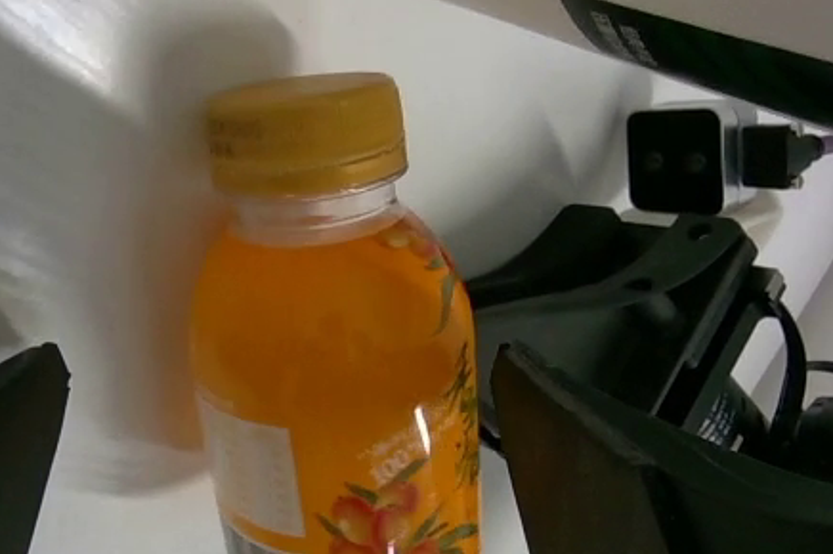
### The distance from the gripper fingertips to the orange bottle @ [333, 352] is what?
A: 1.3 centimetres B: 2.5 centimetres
A

